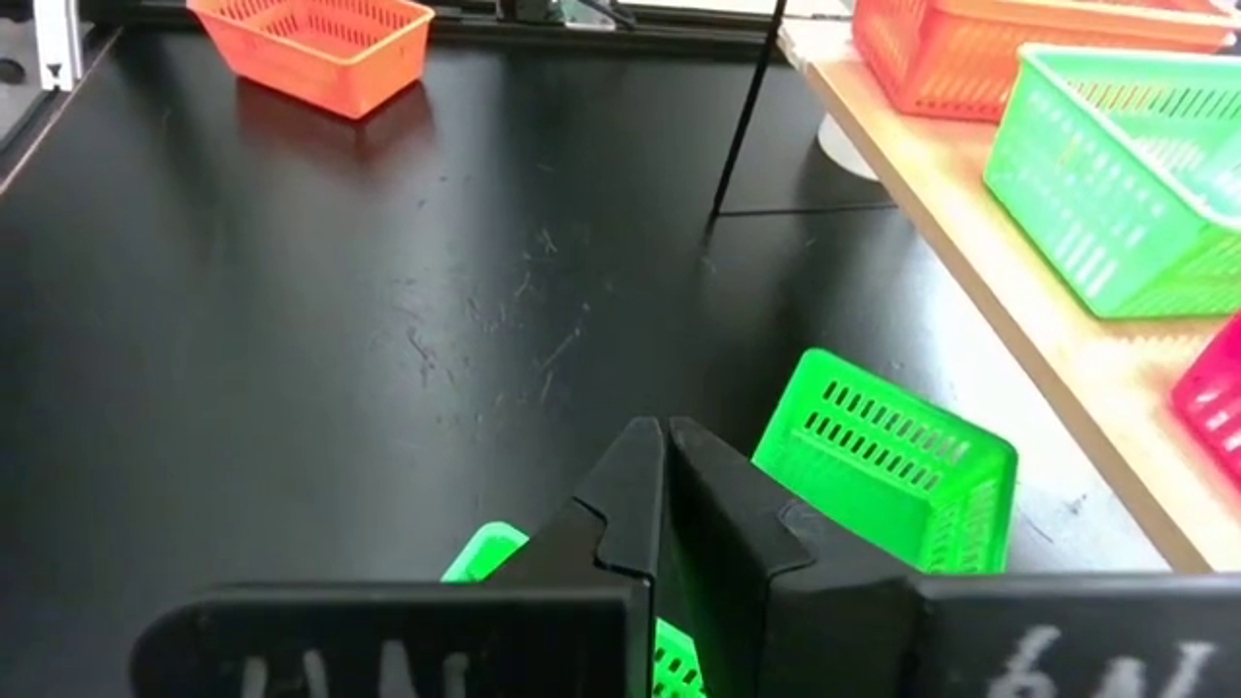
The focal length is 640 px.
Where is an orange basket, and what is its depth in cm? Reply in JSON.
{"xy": [342, 31], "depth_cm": 52.4}
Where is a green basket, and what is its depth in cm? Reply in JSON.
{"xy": [1113, 165], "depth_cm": 21.7}
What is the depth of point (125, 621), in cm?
25.8
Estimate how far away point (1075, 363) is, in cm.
22.3
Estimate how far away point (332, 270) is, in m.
0.386
